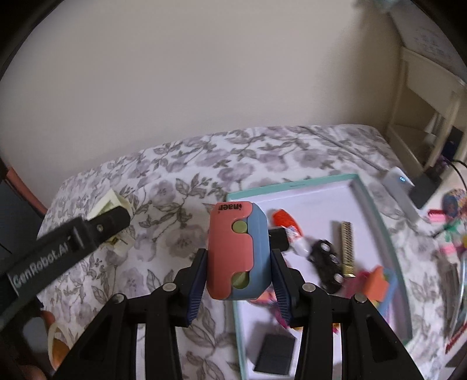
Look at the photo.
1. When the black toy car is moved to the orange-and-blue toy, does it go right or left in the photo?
left
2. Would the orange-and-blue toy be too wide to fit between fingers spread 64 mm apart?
no
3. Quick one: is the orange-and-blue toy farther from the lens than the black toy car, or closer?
closer
